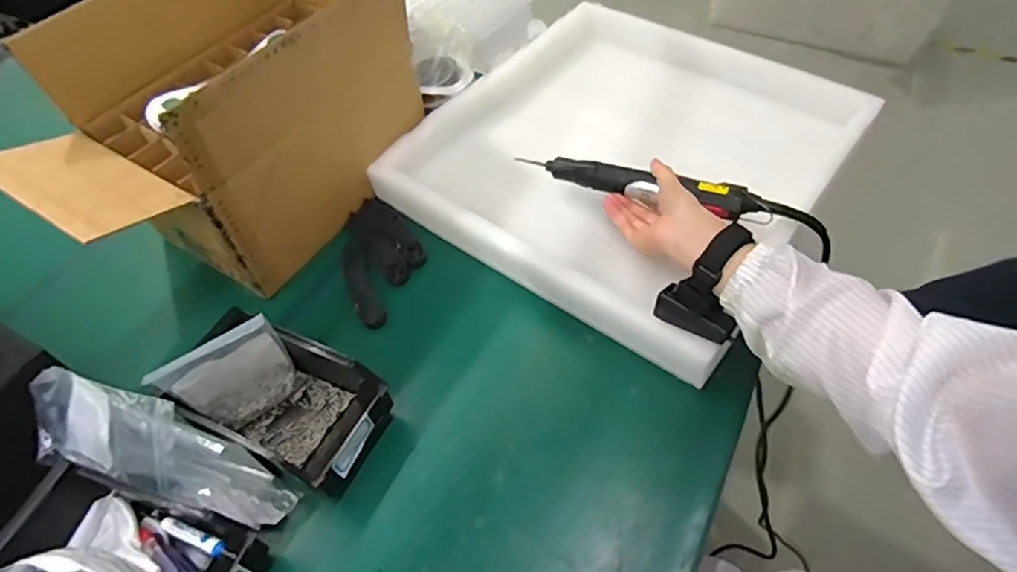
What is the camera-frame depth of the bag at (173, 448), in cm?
48.5
